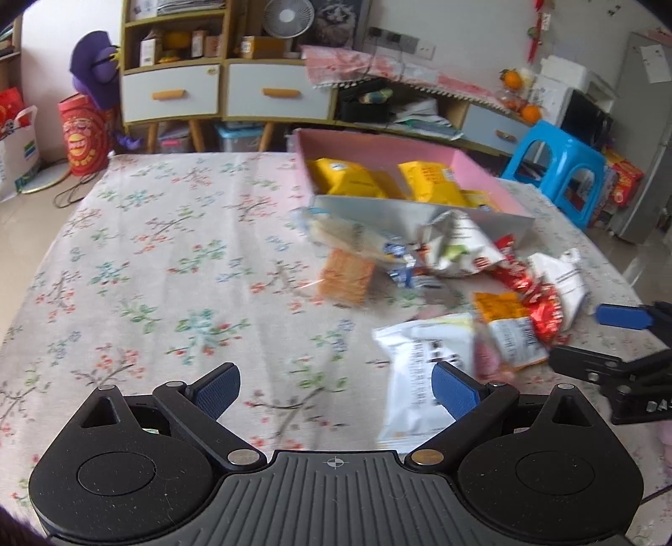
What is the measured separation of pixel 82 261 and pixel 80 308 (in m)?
0.061

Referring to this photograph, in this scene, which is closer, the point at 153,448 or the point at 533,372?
the point at 153,448

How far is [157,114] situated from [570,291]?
1.218 meters

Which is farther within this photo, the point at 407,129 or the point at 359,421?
the point at 407,129

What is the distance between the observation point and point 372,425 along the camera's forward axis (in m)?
0.168

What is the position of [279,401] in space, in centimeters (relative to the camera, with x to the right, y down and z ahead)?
(-3.3, 6.4, 17.0)

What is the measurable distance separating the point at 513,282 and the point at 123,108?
4.069 ft

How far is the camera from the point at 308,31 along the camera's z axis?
937mm

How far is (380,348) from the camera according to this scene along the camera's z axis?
20.8 cm

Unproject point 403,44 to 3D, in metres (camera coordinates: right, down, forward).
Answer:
(0.290, -1.068, 1.035)

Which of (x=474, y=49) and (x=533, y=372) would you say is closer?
(x=533, y=372)

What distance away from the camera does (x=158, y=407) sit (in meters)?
0.079

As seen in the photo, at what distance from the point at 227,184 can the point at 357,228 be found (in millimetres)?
192

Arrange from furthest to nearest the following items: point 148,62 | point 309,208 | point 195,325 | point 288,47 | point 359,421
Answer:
point 288,47 > point 148,62 > point 309,208 > point 195,325 > point 359,421

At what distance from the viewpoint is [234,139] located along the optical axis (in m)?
1.035

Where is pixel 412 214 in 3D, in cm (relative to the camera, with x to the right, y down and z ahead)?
(6.7, -6.7, 27.0)

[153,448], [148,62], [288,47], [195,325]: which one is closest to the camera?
[153,448]

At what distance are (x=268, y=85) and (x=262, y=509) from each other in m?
1.133

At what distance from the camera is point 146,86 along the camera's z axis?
0.757 meters

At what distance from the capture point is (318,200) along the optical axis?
0.801 ft

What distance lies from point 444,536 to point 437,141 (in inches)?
52.36

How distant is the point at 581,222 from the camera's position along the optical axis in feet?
3.315

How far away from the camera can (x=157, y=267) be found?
228 mm
